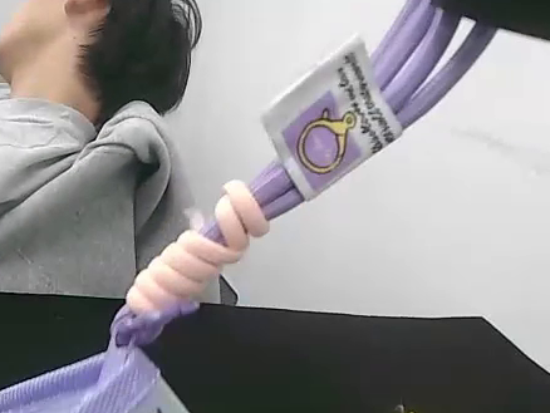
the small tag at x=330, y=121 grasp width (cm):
4
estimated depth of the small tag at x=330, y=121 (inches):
7
